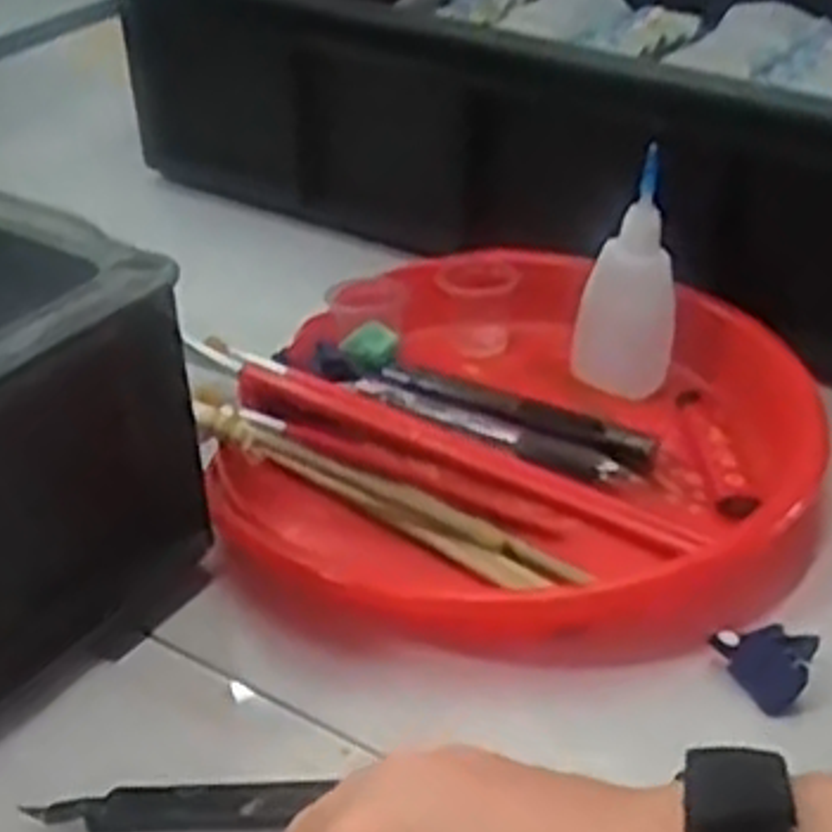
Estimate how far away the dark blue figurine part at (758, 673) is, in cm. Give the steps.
Endpoints: (708, 643), (820, 643)
True size ~ 3.8 cm
Size in pixels = 820 - 708 = 112 px
Focal length ~ 1330 px
Distance = focal length * true size / size in pixels = 1330 * 3.8 / 112 = 45.1 cm
